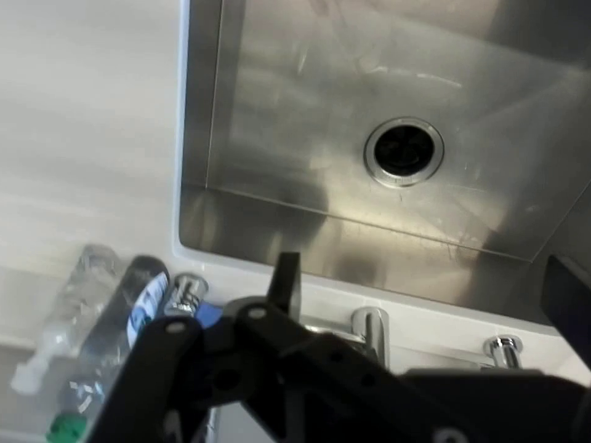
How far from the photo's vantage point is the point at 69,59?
446 millimetres

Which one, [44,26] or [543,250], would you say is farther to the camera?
[543,250]

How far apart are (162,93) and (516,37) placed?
42.1 centimetres

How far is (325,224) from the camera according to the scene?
73.7 cm

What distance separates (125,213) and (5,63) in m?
0.19

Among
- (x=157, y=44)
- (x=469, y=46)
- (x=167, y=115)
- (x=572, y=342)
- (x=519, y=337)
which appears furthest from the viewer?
(x=519, y=337)

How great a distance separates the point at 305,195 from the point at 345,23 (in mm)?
267

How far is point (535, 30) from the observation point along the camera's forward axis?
52.8cm

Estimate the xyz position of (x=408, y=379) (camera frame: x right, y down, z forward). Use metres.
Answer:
(0.024, 0.033, 0.093)

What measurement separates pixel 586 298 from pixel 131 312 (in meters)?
0.49

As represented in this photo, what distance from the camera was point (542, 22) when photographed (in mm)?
521

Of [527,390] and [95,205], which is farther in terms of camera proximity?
[95,205]

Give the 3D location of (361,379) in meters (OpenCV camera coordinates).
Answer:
(0.013, 0.030, 0.084)

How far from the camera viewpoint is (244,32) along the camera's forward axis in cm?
57.9

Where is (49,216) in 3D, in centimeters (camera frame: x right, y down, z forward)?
(-29.1, -0.6, 56.7)

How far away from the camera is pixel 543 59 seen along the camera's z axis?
1.793ft

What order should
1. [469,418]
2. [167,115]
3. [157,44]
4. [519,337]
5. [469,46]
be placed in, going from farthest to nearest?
1. [519,337]
2. [469,46]
3. [167,115]
4. [157,44]
5. [469,418]

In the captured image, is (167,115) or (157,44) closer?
(157,44)

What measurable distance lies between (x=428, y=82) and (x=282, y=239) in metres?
0.31

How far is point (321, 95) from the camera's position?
0.62m

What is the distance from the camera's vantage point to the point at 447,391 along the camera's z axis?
0.288ft

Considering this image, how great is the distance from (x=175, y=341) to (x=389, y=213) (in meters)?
0.65

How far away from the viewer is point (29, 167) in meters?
0.53
